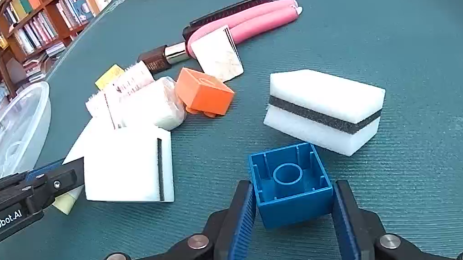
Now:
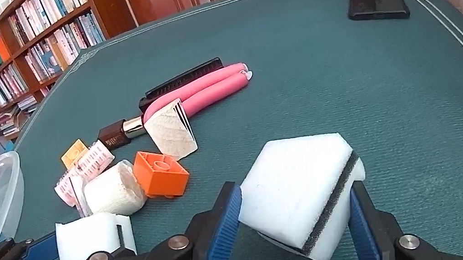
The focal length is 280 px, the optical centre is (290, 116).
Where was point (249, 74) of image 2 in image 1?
[299, 9]
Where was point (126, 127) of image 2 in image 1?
[168, 52]
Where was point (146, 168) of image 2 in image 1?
[190, 83]
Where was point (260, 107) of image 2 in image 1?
[310, 39]
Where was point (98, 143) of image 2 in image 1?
[137, 64]
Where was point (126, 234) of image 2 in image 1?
[165, 150]
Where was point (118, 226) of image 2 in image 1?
[158, 139]
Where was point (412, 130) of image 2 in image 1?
[459, 73]
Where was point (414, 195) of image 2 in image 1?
[460, 131]
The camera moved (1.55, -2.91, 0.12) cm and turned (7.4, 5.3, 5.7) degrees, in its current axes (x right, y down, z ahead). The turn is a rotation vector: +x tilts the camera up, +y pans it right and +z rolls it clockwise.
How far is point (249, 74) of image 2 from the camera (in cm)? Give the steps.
Same point in image 1: (299, 9)
Lens distortion: too large to triangulate
Depth ≈ 27.0 cm
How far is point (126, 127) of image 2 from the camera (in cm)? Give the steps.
Same point in image 1: (168, 52)
Lens distortion: too large to triangulate
Depth ≈ 24.4 cm
